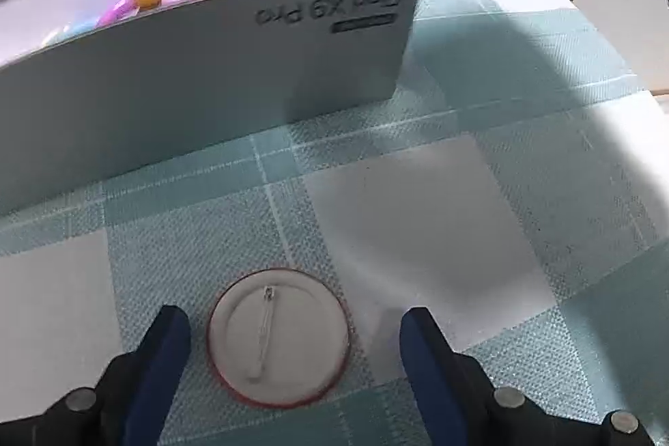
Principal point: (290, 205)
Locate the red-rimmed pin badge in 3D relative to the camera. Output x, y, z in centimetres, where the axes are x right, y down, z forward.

[-0.4, 3.5, 11.7]

